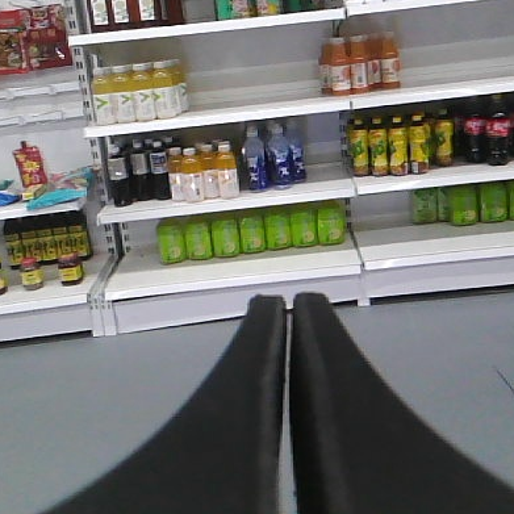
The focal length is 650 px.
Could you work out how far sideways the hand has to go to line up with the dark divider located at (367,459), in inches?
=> Right 0.3 inches
